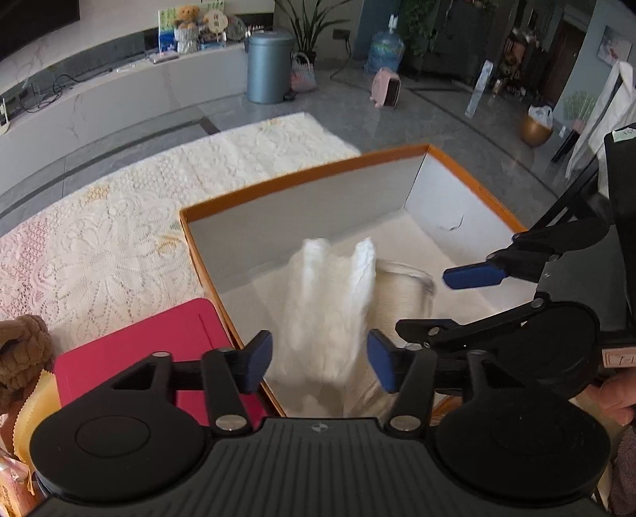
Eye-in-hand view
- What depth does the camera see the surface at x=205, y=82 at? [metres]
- 1.288 metres.
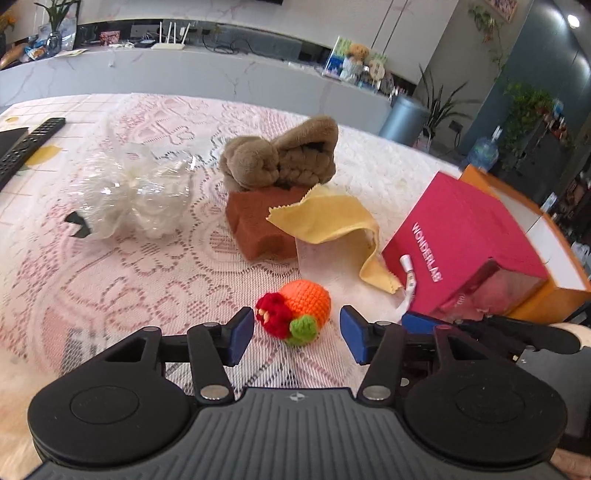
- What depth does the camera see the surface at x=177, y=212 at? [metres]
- 0.215 metres.
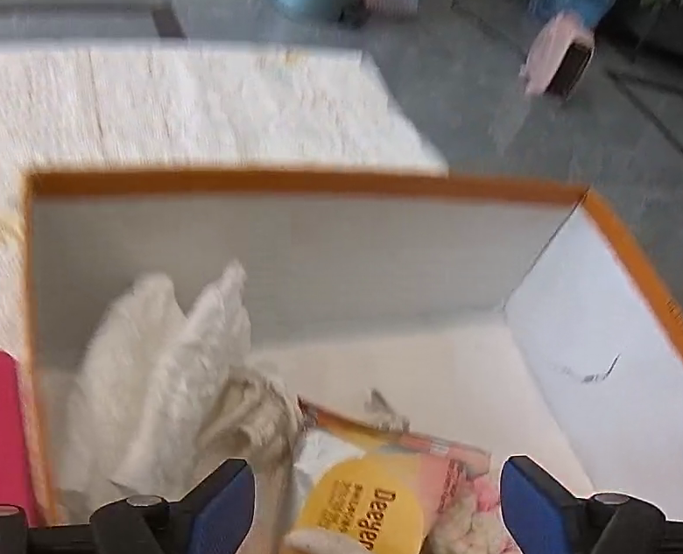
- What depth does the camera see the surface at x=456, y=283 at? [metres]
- 0.369 metres.
